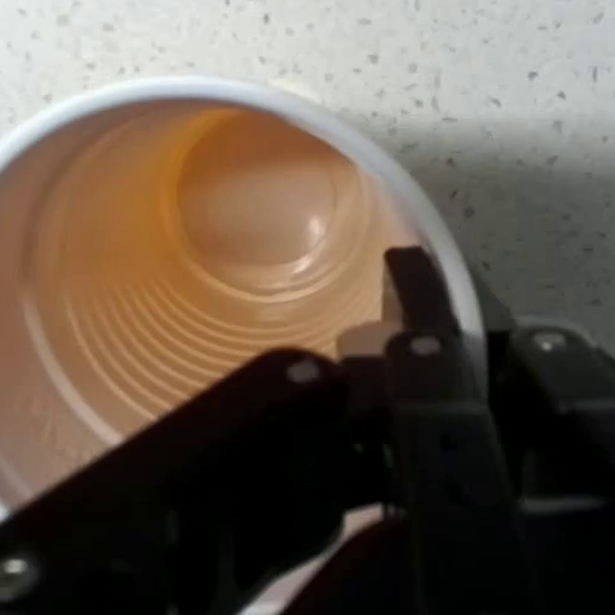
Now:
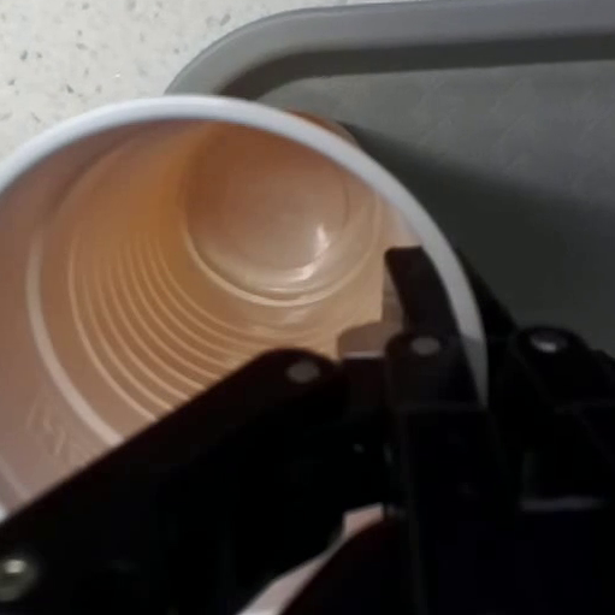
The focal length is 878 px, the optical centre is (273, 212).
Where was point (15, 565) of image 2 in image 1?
on the gripper
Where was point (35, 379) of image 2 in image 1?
moved
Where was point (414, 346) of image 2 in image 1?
on the gripper
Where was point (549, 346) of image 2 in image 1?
on the gripper
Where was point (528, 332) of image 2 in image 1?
on the gripper
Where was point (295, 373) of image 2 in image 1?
on the gripper
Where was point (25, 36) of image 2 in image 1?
out of view
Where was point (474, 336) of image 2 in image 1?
on the gripper
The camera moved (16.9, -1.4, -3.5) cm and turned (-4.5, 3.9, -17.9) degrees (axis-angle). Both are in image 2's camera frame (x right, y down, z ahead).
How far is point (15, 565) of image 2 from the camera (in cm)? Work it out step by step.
Same point in image 1: it moves with the camera, so can't triangulate
Depth by eye ≈ 8.7 cm
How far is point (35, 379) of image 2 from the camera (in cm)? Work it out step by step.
Same point in image 1: it moved, so can't triangulate
Depth by eye ≈ 18.6 cm
